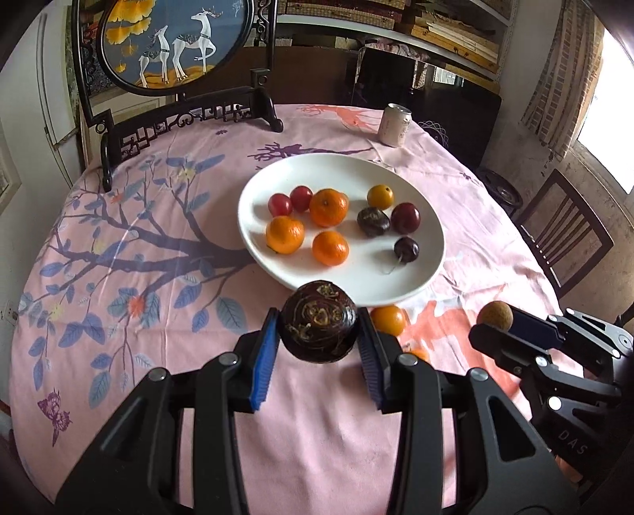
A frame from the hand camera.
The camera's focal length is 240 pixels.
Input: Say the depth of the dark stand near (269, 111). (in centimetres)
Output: About 45.5 cm
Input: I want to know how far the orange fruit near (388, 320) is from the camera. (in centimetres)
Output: About 20.4 cm
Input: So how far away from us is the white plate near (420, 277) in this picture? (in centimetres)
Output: About 24.4 cm
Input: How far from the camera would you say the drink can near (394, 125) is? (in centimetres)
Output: About 44.8 cm
